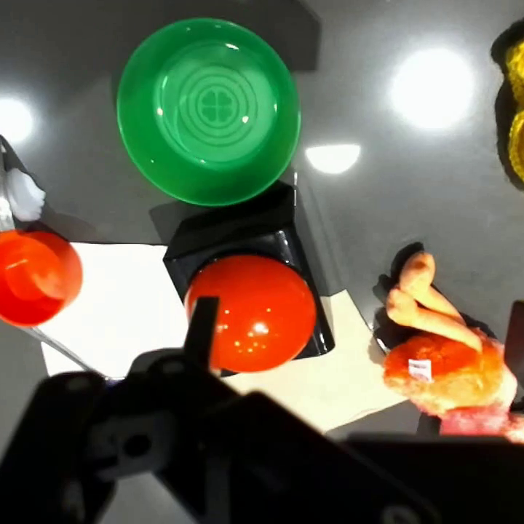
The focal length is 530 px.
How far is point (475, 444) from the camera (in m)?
0.095
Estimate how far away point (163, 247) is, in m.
0.442
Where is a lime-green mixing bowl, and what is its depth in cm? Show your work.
Location: (207, 104)
Opposite edges: (117, 112), (299, 112)
Span in the image = 299 - 117 = 182 px
Physical span ≈ 12.0 cm
Distance from the camera = focal length · physical span / span in the image = 530 · 12.0 / 182 = 34.9 cm
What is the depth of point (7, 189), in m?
0.416
